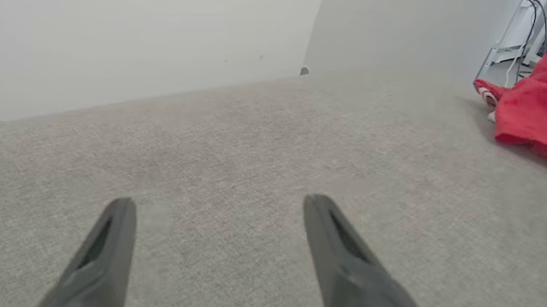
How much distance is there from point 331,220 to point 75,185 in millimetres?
188

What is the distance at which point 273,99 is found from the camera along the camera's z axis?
0.371m

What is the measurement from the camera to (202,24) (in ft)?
1.784

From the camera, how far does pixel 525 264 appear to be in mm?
244

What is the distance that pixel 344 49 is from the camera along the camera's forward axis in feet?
2.714

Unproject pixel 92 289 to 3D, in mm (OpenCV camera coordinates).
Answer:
(-33, 25, 75)

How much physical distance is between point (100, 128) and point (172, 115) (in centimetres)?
5.7

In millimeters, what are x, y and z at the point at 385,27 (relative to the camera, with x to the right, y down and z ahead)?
(232, -266, 910)

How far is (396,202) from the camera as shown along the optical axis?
0.266 meters

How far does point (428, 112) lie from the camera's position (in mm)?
401

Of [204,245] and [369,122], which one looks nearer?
[204,245]

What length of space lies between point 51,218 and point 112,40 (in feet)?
1.018

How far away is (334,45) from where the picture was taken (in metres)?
0.789

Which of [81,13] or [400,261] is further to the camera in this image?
[81,13]

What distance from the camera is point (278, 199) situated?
248 mm

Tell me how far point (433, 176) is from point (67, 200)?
0.769 feet

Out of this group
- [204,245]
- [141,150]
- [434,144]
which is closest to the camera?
[204,245]

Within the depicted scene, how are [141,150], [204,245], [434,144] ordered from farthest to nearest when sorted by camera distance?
1. [434,144]
2. [141,150]
3. [204,245]

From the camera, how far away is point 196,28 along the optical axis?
1.766ft

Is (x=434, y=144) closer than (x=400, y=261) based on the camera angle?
No

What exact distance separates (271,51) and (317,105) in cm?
31.4

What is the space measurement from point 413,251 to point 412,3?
2.747 ft

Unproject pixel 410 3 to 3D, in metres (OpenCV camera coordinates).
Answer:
(0.293, -0.326, 0.935)
